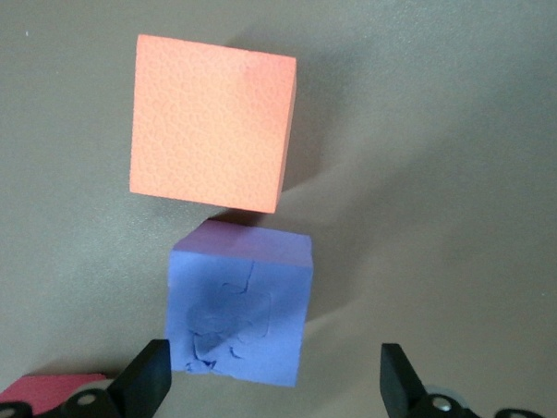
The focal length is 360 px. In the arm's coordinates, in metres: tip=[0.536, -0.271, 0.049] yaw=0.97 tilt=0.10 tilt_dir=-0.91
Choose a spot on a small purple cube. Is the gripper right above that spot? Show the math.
Small purple cube: at (237, 314)
Where the gripper would land: (275, 361)
Gap right in the image ~ -0.016 m
Gap up in the image ~ 0.024 m
Image right, in the arm's axes = (cos(yaw), sin(yaw)) = (cos(0.97), sin(0.97)) = (0.565, 0.825)
Image up, in the arm's axes = (-sin(yaw), cos(yaw)) = (-0.825, 0.565)
Move = gap right * image right + gap up * image up = -0.016 * (0.565, 0.825) + 0.024 * (-0.825, 0.565) = (-0.029, 0.000) m
Goal = tip + move = (0.536, -0.271) + (-0.029, 0.000) = (0.507, -0.271) m
Distance to move = sqrt((-0.029)**2 + 0.000**2) = 0.029 m
Lined up (within 0.02 m)? 0.029 >= 0.02, so no
